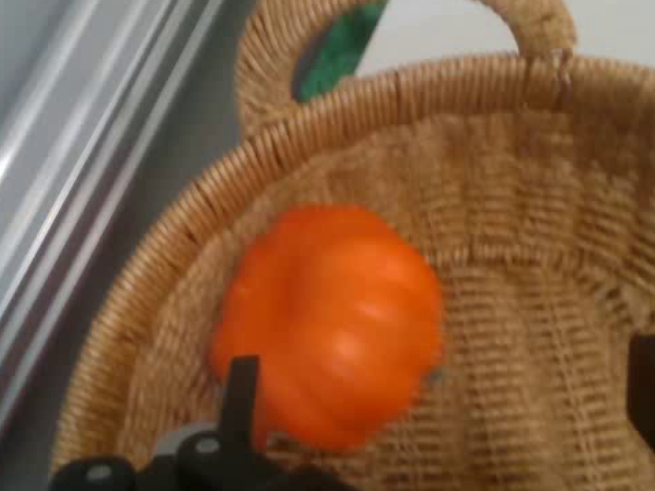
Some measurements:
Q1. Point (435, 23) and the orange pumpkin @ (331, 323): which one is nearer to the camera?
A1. the orange pumpkin @ (331, 323)

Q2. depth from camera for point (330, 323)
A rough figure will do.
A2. about 27cm

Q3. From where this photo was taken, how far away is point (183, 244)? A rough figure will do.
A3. about 30cm

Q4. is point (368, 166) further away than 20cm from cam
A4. yes

